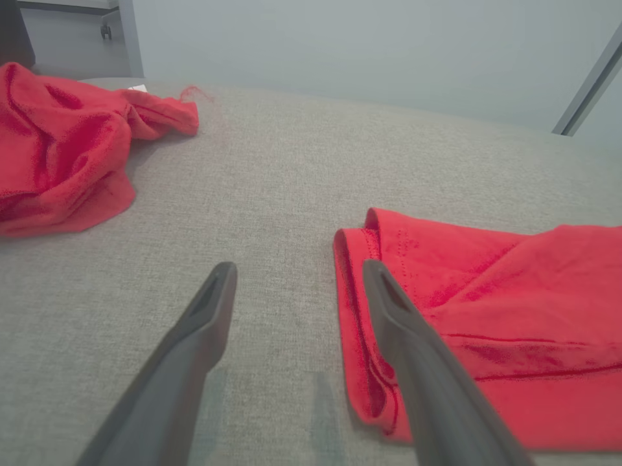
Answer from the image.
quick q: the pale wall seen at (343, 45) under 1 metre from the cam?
yes
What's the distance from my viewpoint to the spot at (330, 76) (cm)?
66.5 centimetres or so.
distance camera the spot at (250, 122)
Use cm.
The camera is 31.1 centimetres from the spot at (250, 122).
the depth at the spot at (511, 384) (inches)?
The spot at (511, 384) sits about 5.9 inches away.
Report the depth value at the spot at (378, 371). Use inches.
5.4 inches from the camera.
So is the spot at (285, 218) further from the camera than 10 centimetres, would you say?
yes
